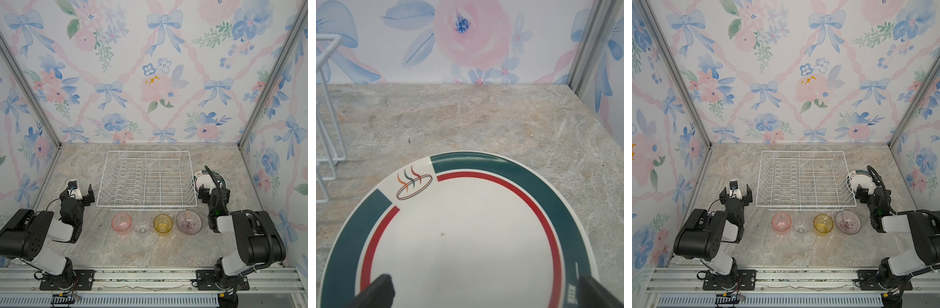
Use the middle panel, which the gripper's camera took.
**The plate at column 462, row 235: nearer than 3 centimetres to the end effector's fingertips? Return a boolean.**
False

